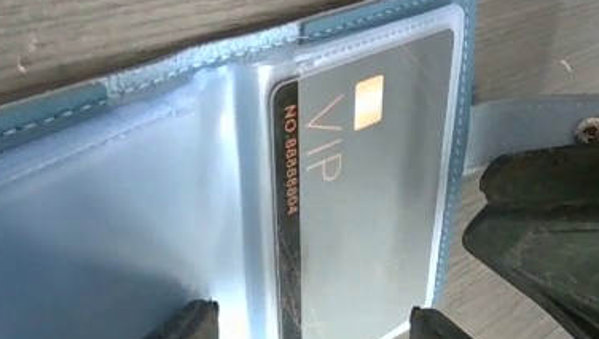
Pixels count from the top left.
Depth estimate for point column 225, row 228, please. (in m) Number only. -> 0.138
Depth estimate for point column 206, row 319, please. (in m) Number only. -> 0.130
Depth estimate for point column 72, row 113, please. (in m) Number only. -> 0.113
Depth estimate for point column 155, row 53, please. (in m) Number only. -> 0.123
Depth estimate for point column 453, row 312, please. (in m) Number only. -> 0.245
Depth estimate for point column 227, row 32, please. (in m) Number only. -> 0.132
